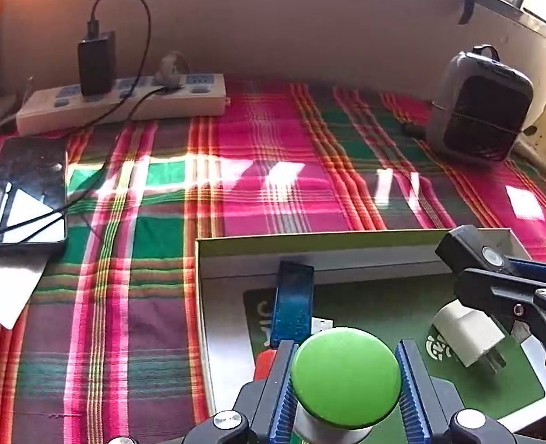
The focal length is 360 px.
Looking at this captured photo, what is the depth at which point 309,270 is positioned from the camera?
0.22 meters

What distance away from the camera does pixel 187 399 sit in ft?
0.55

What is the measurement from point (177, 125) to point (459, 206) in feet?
1.00

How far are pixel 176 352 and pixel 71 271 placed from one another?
0.10 m

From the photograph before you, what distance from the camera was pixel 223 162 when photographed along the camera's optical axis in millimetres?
324

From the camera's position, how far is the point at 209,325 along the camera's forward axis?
7.94 inches

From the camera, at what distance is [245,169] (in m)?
0.32

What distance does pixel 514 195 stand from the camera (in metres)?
0.37

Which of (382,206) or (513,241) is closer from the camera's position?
(513,241)

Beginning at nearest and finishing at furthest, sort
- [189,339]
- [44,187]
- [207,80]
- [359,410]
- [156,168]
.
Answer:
[359,410] < [189,339] < [44,187] < [156,168] < [207,80]

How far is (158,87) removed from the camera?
0.38 m

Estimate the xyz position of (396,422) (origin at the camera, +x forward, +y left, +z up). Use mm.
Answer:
(165, -63, -108)

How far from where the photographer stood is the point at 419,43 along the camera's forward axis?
18.78 inches

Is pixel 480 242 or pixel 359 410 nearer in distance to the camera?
pixel 359 410

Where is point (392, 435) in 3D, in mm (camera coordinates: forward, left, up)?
(159, -59, -113)

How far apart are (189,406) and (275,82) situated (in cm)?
43.8

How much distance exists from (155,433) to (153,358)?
0.142 feet

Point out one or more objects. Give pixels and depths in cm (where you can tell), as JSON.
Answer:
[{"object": "green box", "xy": [211, 281], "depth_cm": 22.4}, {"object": "white charger plug", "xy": [466, 334], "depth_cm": 18.9}, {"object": "phone", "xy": [23, 193]}, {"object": "green-capped jar", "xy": [346, 378], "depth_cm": 9.5}]
